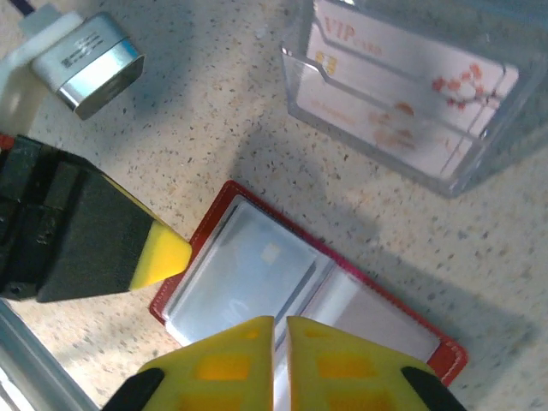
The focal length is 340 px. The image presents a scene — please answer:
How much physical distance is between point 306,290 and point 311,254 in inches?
0.77

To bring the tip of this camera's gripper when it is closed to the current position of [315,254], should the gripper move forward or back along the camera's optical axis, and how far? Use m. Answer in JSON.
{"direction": "forward", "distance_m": 0.087}

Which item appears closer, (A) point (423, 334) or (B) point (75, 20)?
(B) point (75, 20)

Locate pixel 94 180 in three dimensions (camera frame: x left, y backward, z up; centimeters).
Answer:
(7.6, -14.0, 1.2)

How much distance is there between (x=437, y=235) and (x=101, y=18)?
187mm

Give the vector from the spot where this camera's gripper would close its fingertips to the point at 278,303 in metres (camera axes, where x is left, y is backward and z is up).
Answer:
(0.000, -0.090, -0.017)

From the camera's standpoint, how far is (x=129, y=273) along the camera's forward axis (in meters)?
0.153

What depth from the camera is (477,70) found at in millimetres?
130

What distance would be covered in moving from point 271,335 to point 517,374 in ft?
0.472

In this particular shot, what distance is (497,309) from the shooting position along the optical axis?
0.158 metres

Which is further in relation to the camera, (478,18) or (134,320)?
(134,320)

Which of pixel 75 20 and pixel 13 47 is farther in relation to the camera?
pixel 13 47

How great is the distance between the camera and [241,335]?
78mm

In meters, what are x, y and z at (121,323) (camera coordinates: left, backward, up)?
(0.109, -0.236, -0.081)

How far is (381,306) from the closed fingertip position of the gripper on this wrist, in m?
0.093

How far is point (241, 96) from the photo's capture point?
0.709 ft

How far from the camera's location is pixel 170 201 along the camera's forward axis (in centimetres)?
22.9

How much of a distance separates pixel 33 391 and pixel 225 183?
0.757 feet

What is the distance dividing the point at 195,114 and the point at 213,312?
0.426 feet

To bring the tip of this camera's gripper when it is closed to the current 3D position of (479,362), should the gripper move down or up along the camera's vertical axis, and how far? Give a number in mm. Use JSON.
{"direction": "down", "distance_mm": 39}

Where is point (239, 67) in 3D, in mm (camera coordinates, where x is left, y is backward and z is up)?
(23, -218, 93)

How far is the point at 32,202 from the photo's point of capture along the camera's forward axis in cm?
13.3

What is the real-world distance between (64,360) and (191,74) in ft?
0.764

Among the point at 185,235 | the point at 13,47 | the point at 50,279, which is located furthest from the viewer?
the point at 13,47

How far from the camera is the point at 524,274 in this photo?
0.155 metres

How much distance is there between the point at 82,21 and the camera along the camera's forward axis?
0.141 metres

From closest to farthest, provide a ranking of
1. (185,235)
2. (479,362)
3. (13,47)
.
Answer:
(479,362), (185,235), (13,47)
